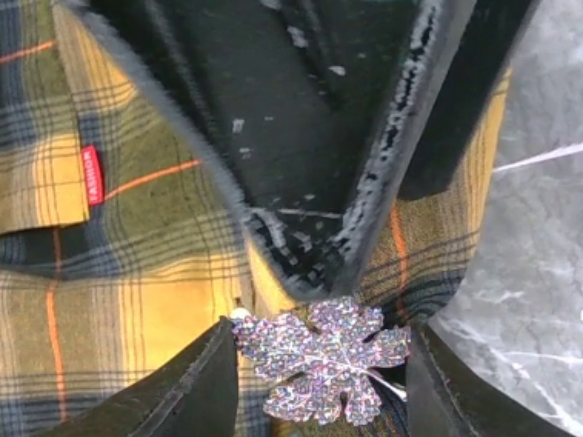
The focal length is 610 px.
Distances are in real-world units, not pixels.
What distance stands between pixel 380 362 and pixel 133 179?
0.507ft

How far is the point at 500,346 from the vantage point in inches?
9.85

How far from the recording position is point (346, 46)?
0.242ft

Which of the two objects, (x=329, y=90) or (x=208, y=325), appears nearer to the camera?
(x=329, y=90)

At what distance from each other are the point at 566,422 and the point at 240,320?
17.7cm

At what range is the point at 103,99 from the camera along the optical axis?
0.27 meters

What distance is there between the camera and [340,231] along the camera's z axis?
0.09 metres

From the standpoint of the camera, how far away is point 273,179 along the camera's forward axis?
8.8 cm

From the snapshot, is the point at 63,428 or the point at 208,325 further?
the point at 208,325

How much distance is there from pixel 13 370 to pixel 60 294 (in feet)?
0.12

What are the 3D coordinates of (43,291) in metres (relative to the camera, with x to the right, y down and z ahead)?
(-0.095, 0.029, 0.240)

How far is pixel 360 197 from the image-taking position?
0.280ft

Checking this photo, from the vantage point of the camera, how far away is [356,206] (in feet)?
0.28

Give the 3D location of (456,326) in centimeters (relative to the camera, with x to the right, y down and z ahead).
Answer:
(7.1, 4.7, 25.4)

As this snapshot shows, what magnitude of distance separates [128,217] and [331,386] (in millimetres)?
143

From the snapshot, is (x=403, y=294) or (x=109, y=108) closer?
(x=403, y=294)

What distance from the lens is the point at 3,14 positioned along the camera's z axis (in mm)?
279

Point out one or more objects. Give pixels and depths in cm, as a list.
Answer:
- brooch [323,354]: 13.9 cm
